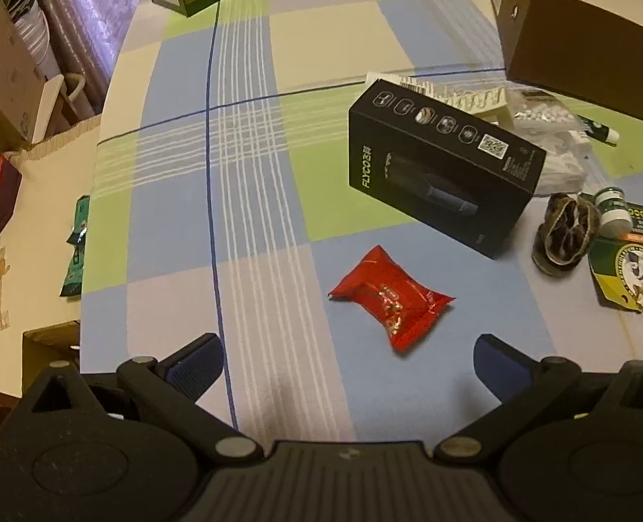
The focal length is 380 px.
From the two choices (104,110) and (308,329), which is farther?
(104,110)

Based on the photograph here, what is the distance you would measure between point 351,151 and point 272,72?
0.175m

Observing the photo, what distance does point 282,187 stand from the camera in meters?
0.300

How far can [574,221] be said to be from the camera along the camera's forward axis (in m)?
0.213

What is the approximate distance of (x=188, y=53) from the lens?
1.293ft

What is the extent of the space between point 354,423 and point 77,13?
1.662 meters

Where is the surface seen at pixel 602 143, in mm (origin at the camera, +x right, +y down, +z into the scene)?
(285, -118, 302)

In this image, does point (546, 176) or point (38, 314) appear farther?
point (38, 314)

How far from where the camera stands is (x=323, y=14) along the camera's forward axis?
1.350 feet

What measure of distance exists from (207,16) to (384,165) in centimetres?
37.9

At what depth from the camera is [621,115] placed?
0.319m

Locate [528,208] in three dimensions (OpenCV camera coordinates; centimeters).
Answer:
(16.6, -4.1, 27.5)

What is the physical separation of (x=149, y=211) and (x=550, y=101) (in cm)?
35.4

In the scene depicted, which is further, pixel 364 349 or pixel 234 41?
pixel 234 41

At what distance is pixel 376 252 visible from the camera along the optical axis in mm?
256

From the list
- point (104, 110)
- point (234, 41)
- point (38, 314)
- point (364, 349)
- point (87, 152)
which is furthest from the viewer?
point (87, 152)

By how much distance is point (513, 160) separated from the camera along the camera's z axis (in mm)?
201

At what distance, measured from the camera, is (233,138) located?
0.328 m

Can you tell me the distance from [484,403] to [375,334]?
3.33 inches

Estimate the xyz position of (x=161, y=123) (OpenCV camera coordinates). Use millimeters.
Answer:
(-163, -136, 345)

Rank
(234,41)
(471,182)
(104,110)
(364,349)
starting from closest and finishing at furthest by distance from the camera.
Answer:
(471,182) → (364,349) → (104,110) → (234,41)

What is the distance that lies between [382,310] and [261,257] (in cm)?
9.7

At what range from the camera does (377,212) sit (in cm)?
28.3
